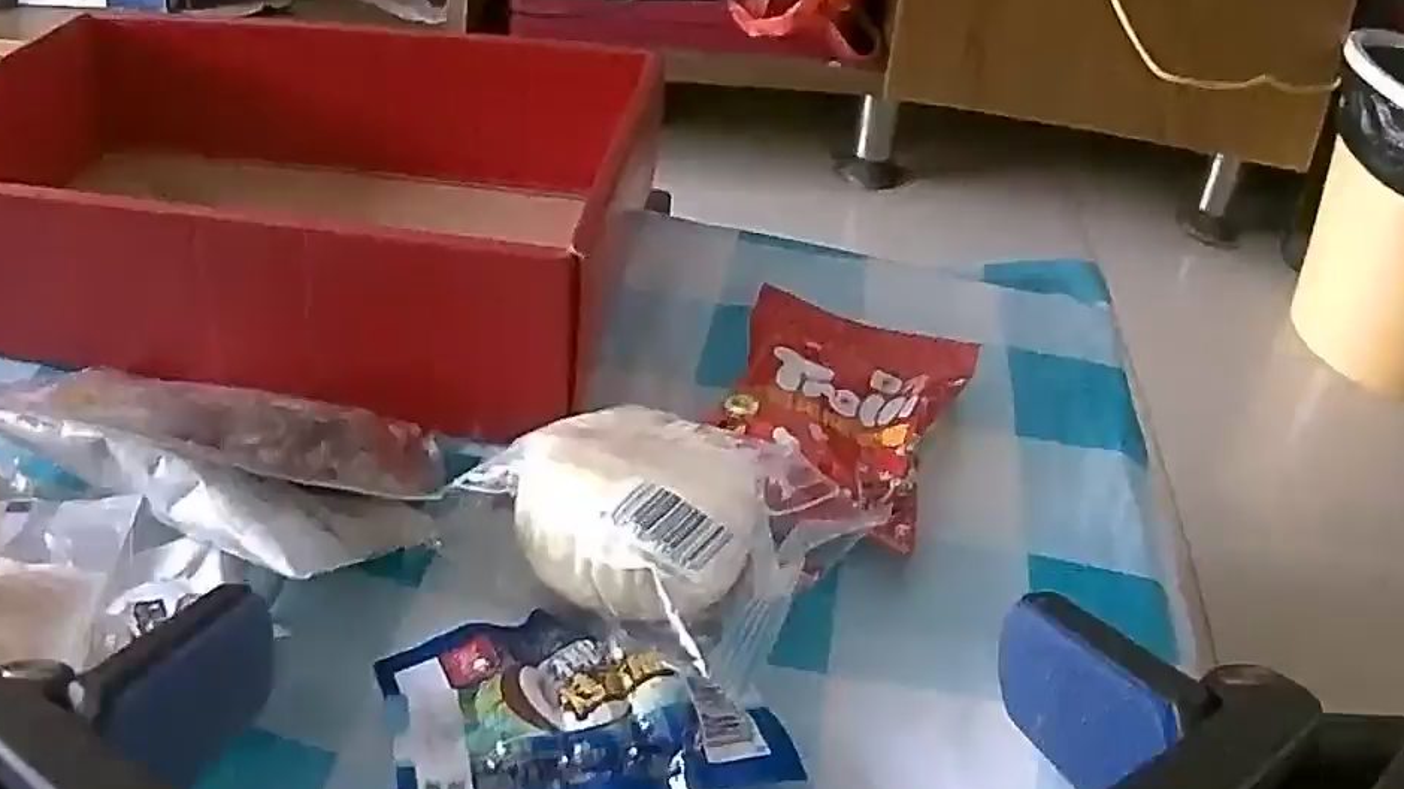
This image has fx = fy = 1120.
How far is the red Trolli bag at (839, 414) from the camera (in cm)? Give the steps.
Actual size ≈ 5.7 cm
Endpoints: (741, 380), (916, 442)
Size in the image = √((916 − 741)² + (442 − 380)²) = 186 px
Distance = focal length × actual size ÷ size in the image = 1120 × 5.7 ÷ 186 = 34.3 cm
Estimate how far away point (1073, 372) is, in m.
0.40
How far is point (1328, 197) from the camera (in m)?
0.90
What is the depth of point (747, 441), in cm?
28.7
